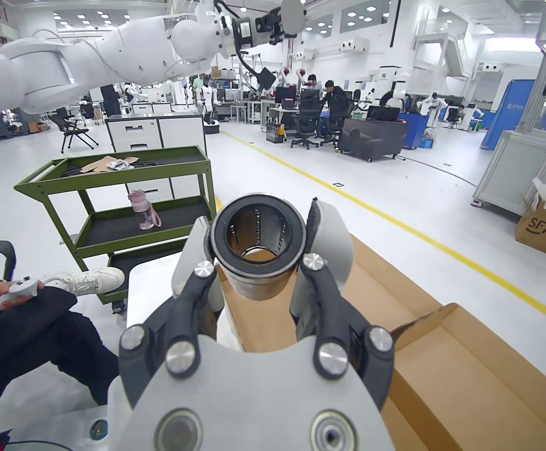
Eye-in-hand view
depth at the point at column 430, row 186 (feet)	8.2
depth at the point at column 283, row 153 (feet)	11.7
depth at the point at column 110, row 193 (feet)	7.4
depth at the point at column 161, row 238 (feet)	3.2
